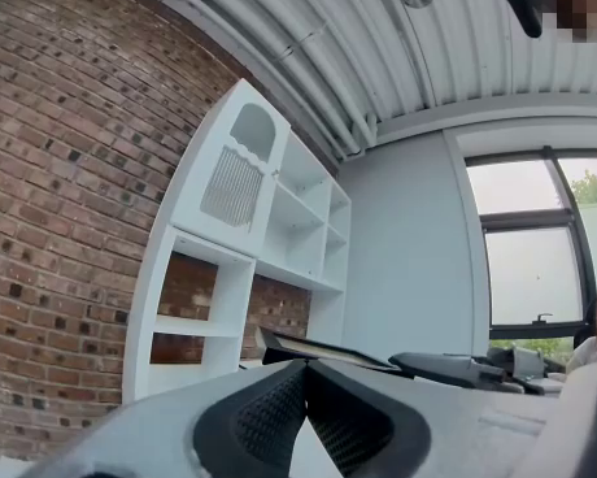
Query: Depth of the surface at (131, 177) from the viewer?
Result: Somewhere near 60.6 centimetres.
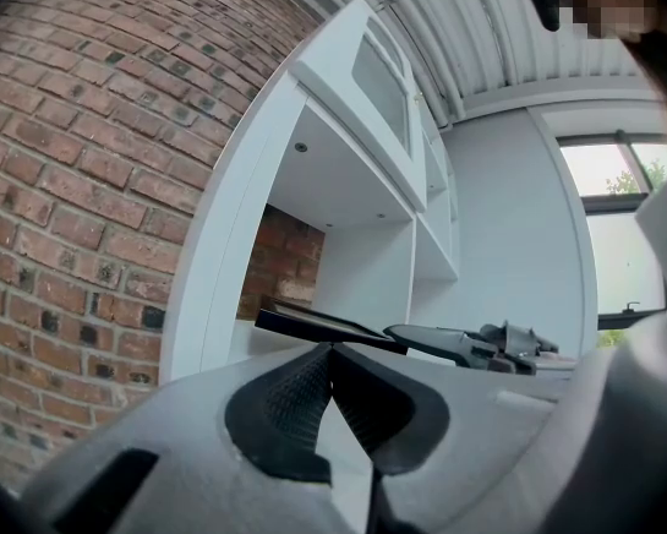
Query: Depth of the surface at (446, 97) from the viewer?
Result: Somewhere near 104.1 centimetres.
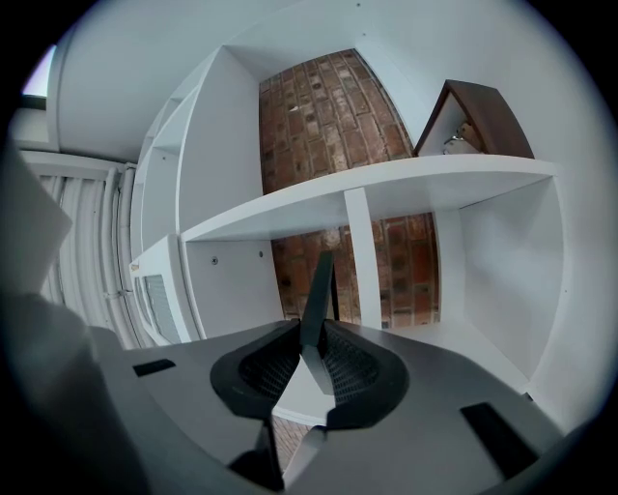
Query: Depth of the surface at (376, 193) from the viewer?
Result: Somewhere near 11.6 centimetres.
